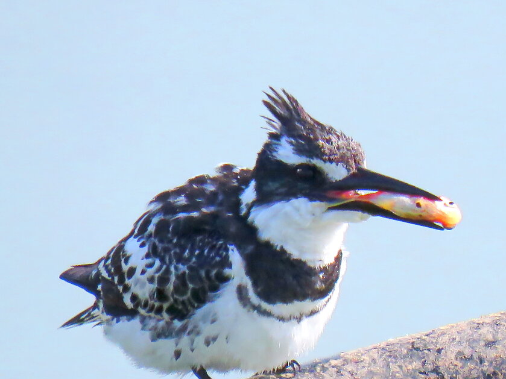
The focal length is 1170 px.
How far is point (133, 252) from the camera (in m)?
0.57
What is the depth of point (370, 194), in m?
0.49
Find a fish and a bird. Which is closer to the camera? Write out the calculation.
Fish: pixel (406, 208), depth ≈ 47.4 cm
Bird: pixel (240, 253), depth ≈ 52.8 cm
Comparison: 47.4 < 52.8
Answer: fish
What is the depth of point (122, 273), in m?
0.57
